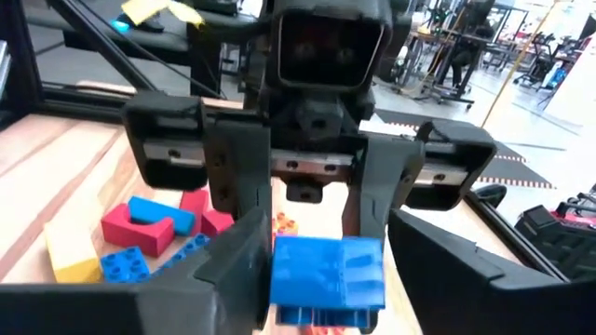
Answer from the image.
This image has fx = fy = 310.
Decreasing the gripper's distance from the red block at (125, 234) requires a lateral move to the left.
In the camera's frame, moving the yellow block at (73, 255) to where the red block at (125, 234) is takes 0.022 metres to the right, 0.010 metres up and 0.039 metres forward.
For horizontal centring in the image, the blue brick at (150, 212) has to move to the right.
